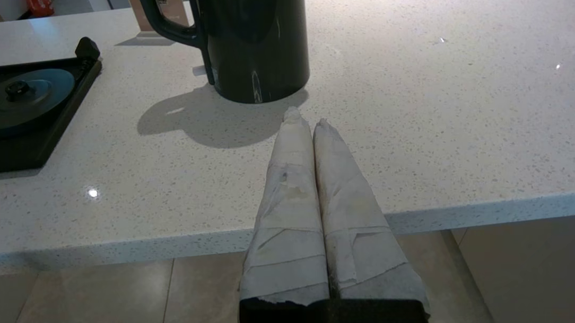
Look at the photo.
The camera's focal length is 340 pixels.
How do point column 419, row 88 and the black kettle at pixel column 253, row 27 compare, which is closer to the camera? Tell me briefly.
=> The black kettle at pixel column 253, row 27 sits closer.
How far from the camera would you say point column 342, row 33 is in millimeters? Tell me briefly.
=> Close to 559mm.
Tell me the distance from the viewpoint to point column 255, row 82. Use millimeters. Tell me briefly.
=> Its depth is about 424mm.
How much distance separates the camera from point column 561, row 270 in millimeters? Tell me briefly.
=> 715mm from the camera.
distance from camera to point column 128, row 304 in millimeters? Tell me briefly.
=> Looks like 1120mm.
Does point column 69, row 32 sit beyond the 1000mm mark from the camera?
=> No.
